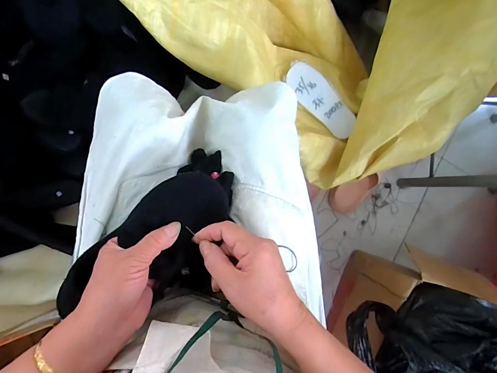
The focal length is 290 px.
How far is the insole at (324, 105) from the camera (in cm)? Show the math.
Endpoints: (289, 69), (352, 128)
Real span ≈ 19.3 cm
Span in pixels = sqrt((352 - 289)^2 + (128 - 69)^2) = 86 px
Distance from the camera = focal length * real span / span in pixels = 290 * 19.3 / 86 = 65.1 cm
